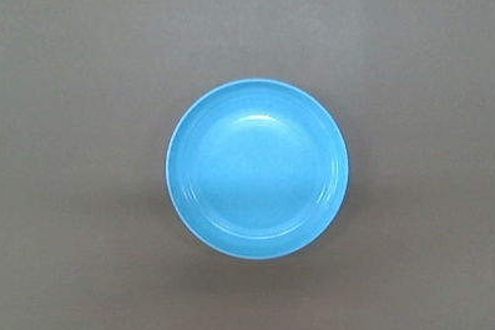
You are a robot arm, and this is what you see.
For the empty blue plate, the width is 19.6cm.
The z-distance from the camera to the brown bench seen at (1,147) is 54.6cm.
